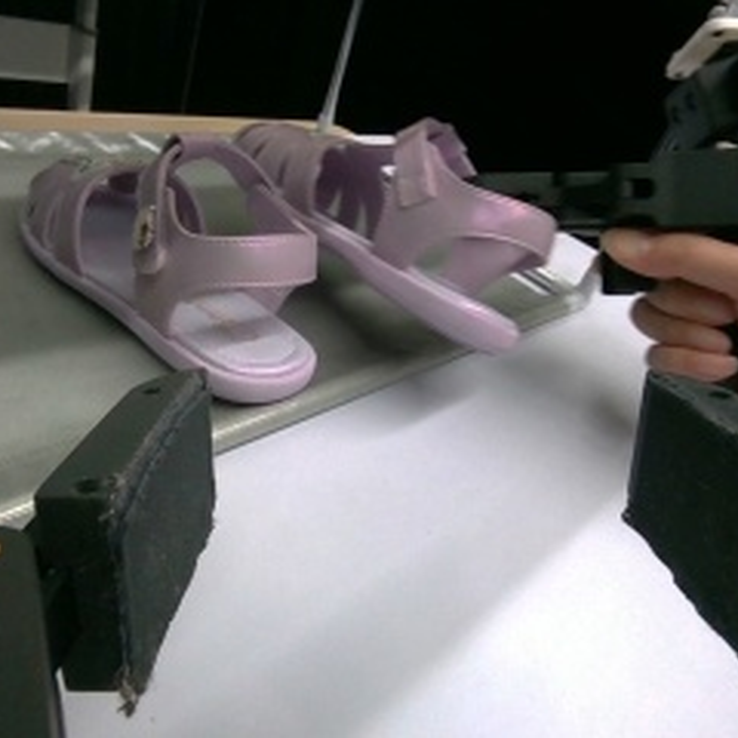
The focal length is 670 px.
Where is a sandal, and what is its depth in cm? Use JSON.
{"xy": [192, 284], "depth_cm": 22.8}
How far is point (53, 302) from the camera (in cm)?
27.0
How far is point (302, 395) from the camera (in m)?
0.264
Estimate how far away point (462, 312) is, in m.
0.261
